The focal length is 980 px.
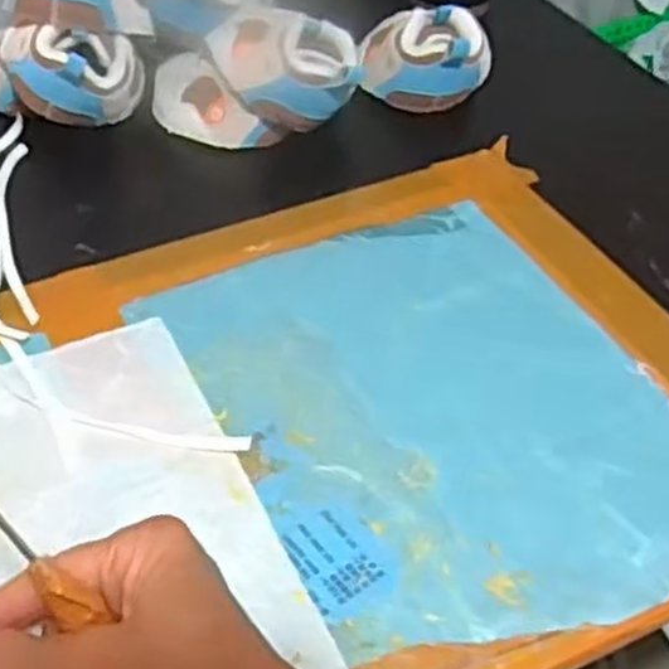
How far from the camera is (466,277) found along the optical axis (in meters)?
0.558

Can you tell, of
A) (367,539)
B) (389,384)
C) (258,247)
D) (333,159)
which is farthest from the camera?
(333,159)

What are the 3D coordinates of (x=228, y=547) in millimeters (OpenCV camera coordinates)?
(-47, 94, 429)

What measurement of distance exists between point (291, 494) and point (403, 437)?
0.216ft

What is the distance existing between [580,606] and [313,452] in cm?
13.8

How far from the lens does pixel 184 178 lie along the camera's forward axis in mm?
631

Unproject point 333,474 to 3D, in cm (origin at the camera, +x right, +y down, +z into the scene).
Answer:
(-0.1, 6.6, 45.8)

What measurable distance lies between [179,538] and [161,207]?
333mm

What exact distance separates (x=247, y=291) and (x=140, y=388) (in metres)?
0.093

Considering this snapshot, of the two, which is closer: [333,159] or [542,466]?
[542,466]

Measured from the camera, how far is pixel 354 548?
0.433m

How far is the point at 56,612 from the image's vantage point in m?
0.305

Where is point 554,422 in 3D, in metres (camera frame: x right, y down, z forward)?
(0.109, 0.044, 0.488)

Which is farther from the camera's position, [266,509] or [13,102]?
[13,102]

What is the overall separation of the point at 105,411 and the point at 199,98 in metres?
0.262

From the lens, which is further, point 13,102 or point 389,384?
point 13,102

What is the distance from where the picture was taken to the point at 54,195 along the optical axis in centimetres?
61.2

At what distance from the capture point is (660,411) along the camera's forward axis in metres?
0.495

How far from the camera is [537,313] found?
0.535 meters

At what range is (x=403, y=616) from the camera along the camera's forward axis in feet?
1.347

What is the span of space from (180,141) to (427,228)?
0.608 ft

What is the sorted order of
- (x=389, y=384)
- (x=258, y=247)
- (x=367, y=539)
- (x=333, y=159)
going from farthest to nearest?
(x=333, y=159)
(x=258, y=247)
(x=389, y=384)
(x=367, y=539)

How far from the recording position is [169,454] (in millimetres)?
458
